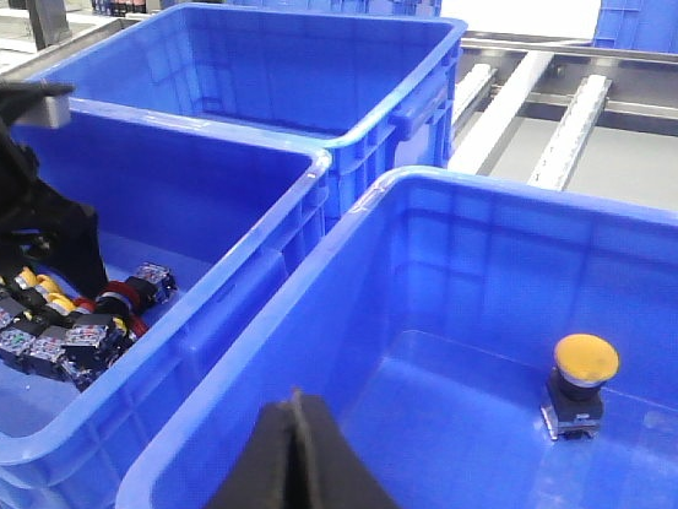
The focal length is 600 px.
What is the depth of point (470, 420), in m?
0.426
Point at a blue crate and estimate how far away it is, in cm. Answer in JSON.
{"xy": [423, 318], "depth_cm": 48.1}
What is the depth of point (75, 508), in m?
0.295
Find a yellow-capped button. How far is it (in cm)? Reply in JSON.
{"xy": [586, 358], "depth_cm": 36.8}
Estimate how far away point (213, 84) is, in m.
0.802
